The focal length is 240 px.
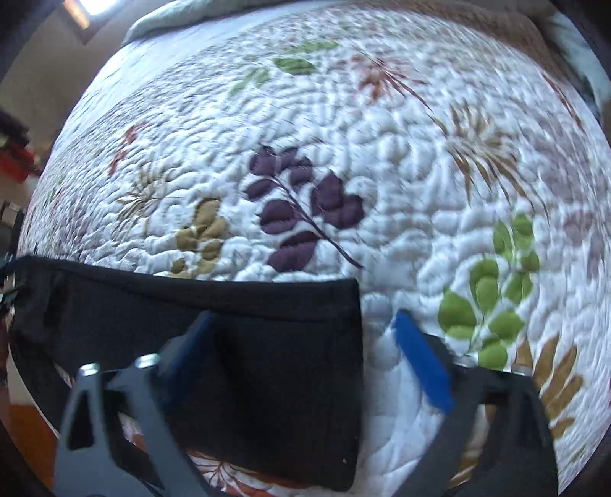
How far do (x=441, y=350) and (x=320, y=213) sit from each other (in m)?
0.091

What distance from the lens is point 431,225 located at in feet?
0.368

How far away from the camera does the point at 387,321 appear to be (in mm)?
105

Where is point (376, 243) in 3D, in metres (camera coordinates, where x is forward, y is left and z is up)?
(0.117, -0.036, 0.004)

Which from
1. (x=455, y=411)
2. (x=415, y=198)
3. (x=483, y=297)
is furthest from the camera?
(x=415, y=198)

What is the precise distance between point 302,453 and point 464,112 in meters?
0.247

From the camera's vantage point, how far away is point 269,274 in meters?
0.125

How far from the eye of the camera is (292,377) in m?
0.102

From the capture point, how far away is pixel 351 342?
103 mm

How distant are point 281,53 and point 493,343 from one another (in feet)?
1.059

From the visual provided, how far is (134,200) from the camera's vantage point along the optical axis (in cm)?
17.7

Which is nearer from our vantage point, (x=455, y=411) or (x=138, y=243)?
(x=455, y=411)

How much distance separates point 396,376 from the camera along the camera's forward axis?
0.311 ft

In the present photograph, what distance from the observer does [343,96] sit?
0.152 m

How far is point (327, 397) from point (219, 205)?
0.430 feet

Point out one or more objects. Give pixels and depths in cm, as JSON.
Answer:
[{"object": "quilt", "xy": [382, 152], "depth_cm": 13.0}]

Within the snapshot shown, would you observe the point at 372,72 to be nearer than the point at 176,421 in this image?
No

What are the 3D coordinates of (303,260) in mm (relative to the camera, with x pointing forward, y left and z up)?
(123, 2, -5)
